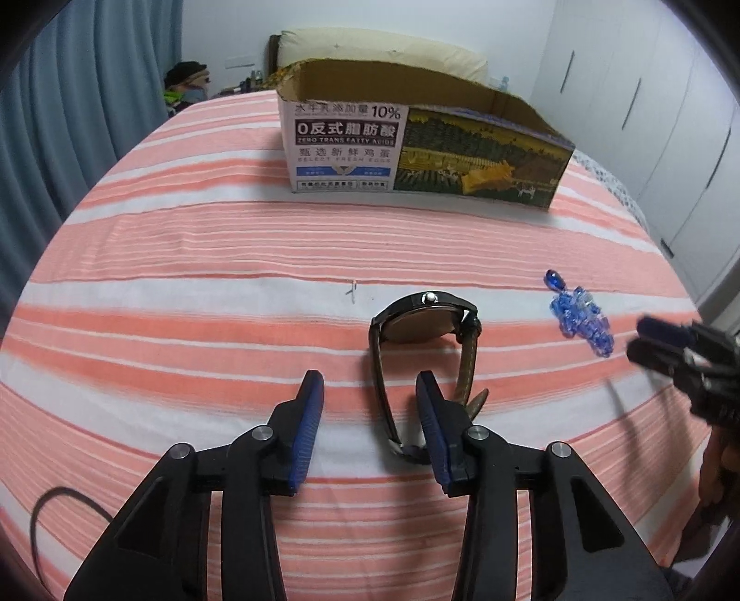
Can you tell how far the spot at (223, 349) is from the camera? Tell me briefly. The camera is 12.1 cm from the spot at (223, 349).
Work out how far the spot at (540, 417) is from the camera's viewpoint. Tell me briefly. Its depth is about 11.6 cm.
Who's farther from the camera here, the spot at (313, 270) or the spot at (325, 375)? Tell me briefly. The spot at (313, 270) is the more distant one.
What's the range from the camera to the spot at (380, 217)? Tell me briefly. The camera is 19.1 cm from the spot at (380, 217).
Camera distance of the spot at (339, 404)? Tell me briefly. Depth: 11.3 cm.
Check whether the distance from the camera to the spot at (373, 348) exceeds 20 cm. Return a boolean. false
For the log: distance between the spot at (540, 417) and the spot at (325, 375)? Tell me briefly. Estimated: 10.7 cm.
